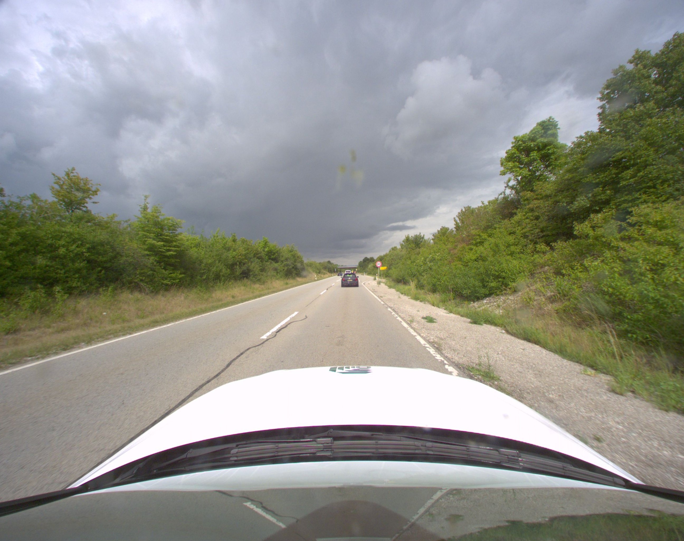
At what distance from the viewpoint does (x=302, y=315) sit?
907cm

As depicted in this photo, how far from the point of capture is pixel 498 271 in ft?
35.5

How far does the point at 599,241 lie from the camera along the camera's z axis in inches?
289

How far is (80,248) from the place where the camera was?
10356 millimetres

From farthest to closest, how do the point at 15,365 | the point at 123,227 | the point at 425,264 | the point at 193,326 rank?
the point at 425,264 → the point at 123,227 → the point at 193,326 → the point at 15,365

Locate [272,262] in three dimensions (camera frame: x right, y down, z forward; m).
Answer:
(-11.51, -0.91, 39.70)

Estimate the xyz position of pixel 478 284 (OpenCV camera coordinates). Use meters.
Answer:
(5.79, 0.65, 11.26)

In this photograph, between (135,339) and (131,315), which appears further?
(131,315)

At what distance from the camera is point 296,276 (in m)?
45.4

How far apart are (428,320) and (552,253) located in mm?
5283

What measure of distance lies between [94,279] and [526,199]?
21.4 meters

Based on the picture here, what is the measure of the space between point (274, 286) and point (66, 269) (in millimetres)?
20371

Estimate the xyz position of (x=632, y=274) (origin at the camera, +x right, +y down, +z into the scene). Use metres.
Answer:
(5.97, 0.12, 5.35)

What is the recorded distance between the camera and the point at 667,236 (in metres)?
5.75

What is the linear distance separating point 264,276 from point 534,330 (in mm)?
27374

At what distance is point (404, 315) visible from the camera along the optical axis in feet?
29.0

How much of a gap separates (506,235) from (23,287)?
804 inches

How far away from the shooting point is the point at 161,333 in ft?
22.6

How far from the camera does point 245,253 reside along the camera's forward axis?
2700cm

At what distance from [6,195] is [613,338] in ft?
57.0

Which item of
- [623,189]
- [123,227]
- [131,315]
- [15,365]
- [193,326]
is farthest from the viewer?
[123,227]

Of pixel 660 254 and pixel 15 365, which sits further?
pixel 660 254

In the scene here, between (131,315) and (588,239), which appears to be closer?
(588,239)
